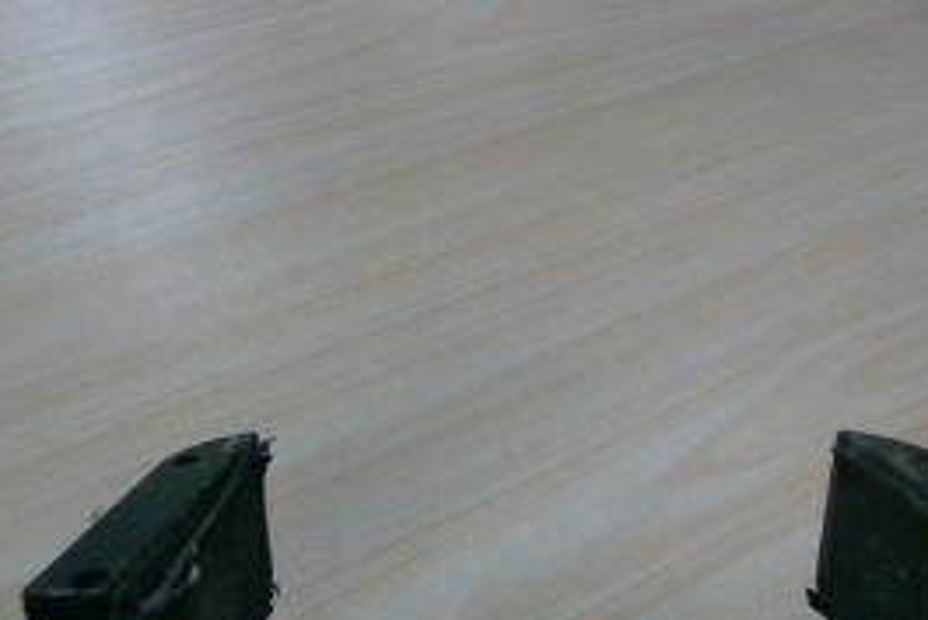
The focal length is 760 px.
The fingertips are 0.041 metres off the table.
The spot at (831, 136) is 0.000 metres above the table.
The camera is 0.137 metres above the table.
